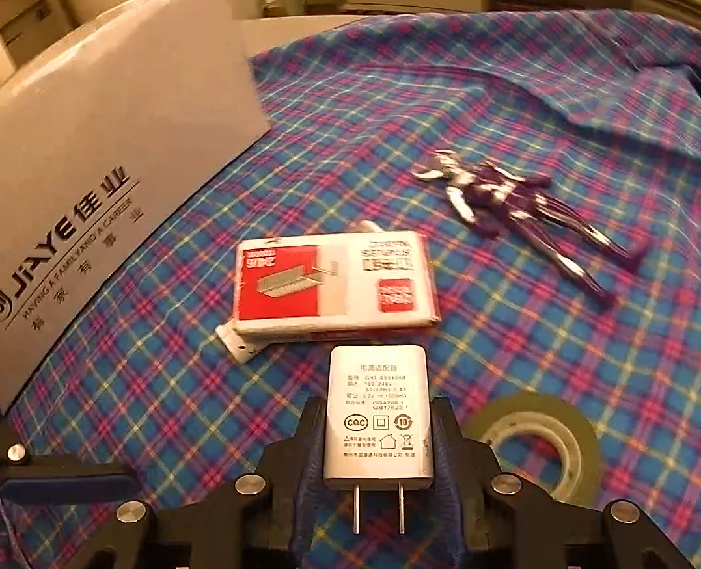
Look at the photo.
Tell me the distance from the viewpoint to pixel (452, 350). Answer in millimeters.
It's 138 mm away.

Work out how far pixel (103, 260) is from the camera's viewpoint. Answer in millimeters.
The camera is 194 mm from pixel (103, 260).

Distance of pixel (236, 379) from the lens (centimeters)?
Around 15 cm.

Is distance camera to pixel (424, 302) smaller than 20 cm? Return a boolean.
true

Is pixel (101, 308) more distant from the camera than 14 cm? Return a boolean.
true

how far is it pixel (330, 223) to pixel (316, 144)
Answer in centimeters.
I get 7 cm.

